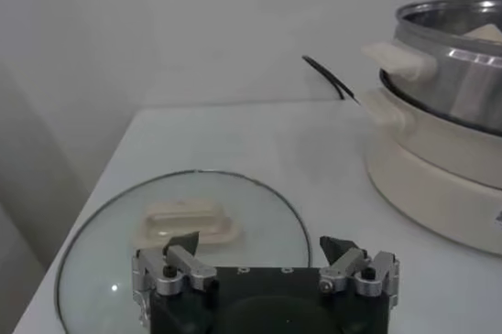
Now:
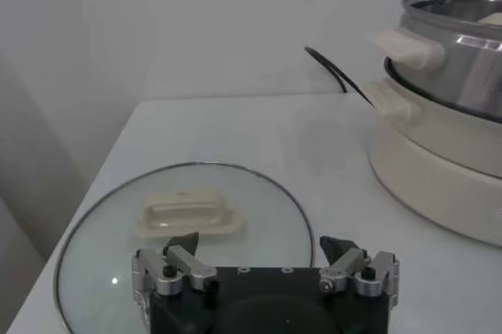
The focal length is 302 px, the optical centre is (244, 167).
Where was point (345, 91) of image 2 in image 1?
[343, 99]
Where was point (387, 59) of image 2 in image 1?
[382, 70]
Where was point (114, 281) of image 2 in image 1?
[115, 288]
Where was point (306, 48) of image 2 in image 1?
[304, 58]
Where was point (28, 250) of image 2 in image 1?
[28, 257]
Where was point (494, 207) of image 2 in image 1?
[488, 215]
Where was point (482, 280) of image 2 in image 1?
[477, 288]
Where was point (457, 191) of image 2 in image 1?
[452, 200]
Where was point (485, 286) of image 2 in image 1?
[480, 294]
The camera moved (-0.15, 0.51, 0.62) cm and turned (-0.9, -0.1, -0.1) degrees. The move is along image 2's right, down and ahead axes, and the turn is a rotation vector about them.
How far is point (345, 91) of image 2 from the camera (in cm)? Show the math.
In image 1: (343, 99)
Lens distortion: small
With the camera's turn undone = (343, 99) rotated by (0.9, 0.1, 0.1) degrees = (344, 94)
Parallax in y = 94 - 91 = 3 px, too small to triangulate
Depth: about 67.3 cm
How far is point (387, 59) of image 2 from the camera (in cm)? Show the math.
In image 1: (382, 70)
Lens distortion: small
With the camera's turn undone = (382, 70) rotated by (0.9, 0.1, 0.1) degrees = (384, 65)
Parallax in y = 65 - 59 = 6 px, too small to triangulate
Depth: about 39.0 cm
